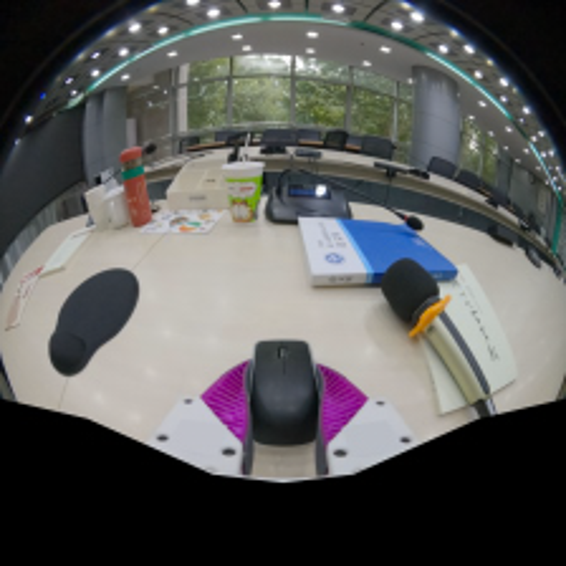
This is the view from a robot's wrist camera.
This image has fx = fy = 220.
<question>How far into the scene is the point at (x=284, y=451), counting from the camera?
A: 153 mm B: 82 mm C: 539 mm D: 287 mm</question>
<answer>A</answer>
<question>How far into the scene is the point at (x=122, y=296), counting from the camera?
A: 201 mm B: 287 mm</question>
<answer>B</answer>
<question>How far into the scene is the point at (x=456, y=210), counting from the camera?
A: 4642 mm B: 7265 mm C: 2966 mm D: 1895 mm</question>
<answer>D</answer>
